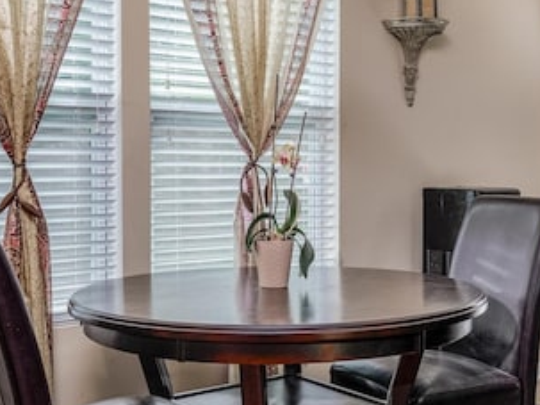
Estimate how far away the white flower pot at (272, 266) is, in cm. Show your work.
Edge pixels: (278, 236), (278, 289)
Actual size ≈ 15.6 cm
Size in the image = 289 - 236 = 53 px
Focal length ≈ 800 px
Depth = focal length × actual size / size in the image = 800 × 15.6 / 53 = 235.5 cm
